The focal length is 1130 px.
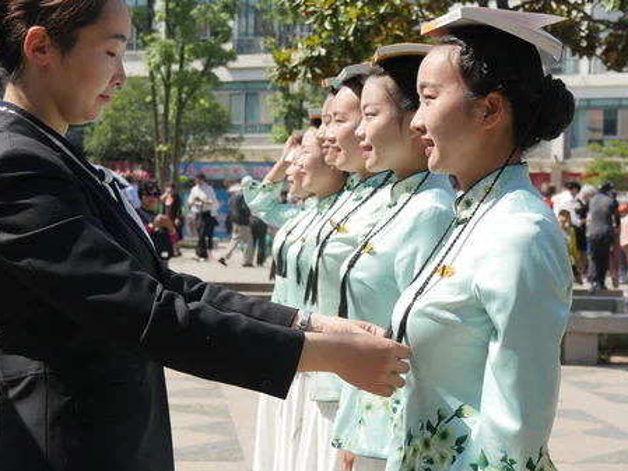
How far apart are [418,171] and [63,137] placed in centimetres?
166

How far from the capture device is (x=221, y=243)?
31.8m

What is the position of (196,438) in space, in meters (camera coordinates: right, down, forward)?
(-0.67, 1.15, 6.44)

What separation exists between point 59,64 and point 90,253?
46 cm

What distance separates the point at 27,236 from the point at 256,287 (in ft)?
40.8

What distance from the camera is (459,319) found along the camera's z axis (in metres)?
2.35

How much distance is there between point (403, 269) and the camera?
133 inches

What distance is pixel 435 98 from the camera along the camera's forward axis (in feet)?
8.41

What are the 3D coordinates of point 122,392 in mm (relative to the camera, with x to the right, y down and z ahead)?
(-362, 296, 2137)

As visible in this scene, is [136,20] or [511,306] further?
[136,20]

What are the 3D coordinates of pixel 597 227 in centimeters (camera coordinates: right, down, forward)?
(415, -12, 1658)

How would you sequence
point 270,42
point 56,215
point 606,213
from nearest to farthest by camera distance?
point 56,215
point 606,213
point 270,42

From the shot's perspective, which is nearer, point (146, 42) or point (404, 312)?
point (404, 312)

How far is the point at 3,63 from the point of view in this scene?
2334 mm

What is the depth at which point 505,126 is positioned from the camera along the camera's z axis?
254cm

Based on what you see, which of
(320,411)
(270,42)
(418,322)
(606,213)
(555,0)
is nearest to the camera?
(418,322)

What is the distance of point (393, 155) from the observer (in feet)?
12.3

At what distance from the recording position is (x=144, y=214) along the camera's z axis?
1033 centimetres

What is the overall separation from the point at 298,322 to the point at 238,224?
18342 mm

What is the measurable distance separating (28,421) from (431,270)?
3.02 feet

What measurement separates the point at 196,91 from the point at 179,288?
32.1m

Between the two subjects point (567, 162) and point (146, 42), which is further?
point (567, 162)

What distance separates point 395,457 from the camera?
2547 mm
